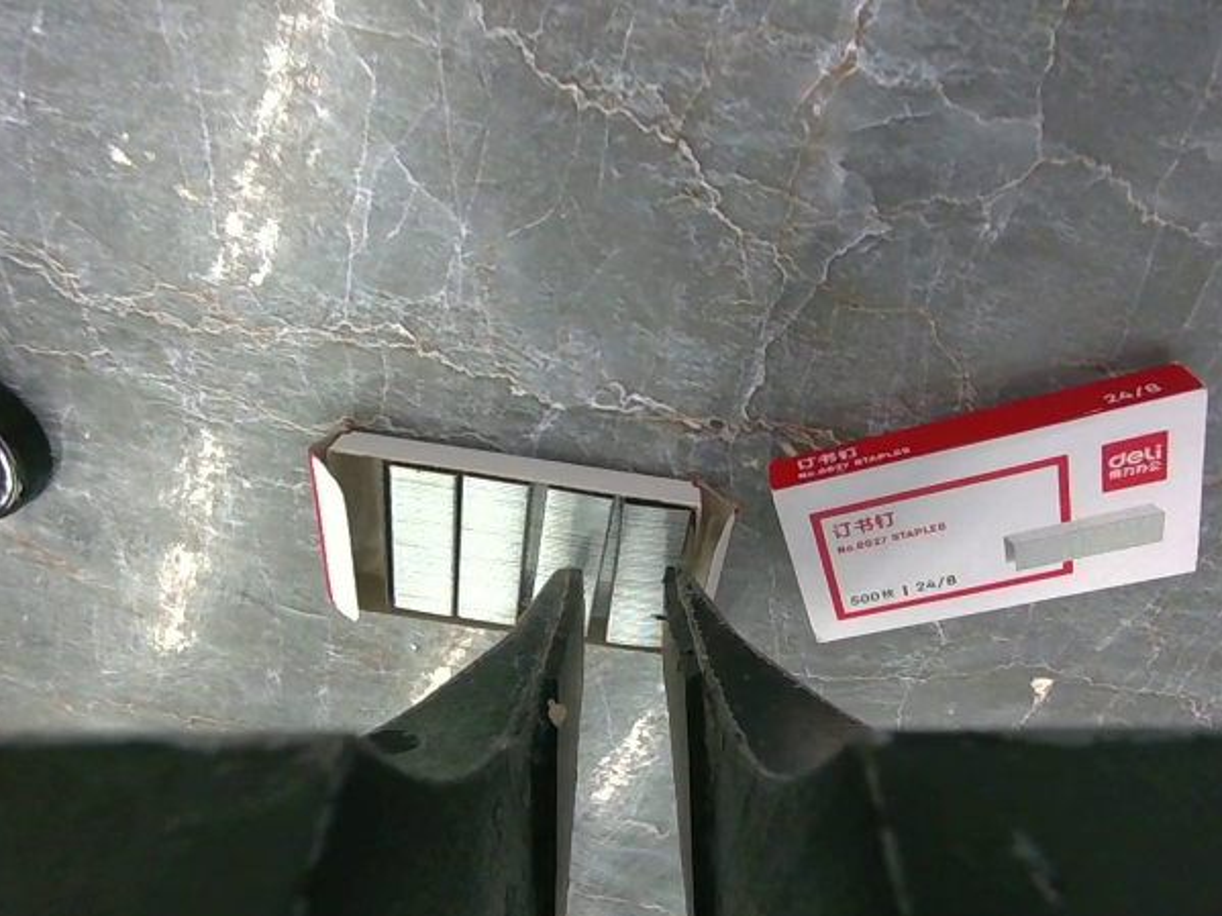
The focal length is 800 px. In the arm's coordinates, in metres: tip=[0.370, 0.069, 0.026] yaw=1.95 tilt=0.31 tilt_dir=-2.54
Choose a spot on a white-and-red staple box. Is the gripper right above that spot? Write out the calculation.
White-and-red staple box: pixel (1070, 490)
Spot straight below the gripper: (624, 554)
Gap right in the image ~ 0.076 m
Gap up in the image ~ 0.023 m
Image right, in the arm's axes = (cos(yaw), sin(yaw)) = (cos(1.95), sin(1.95)) = (-0.370, 0.929)
Image up, in the arm's axes = (-sin(yaw), cos(yaw)) = (-0.929, -0.370)
Move = gap right * image right + gap up * image up = 0.076 * (-0.370, 0.929) + 0.023 * (-0.929, -0.370) = (-0.049, 0.062) m
Goal = tip + move = (0.370, 0.069) + (-0.049, 0.062) = (0.321, 0.131) m
Length of the move = sqrt((-0.049)**2 + 0.062**2) = 0.079 m
Lined up (within 0.02 m)? 0.079 >= 0.02, so no
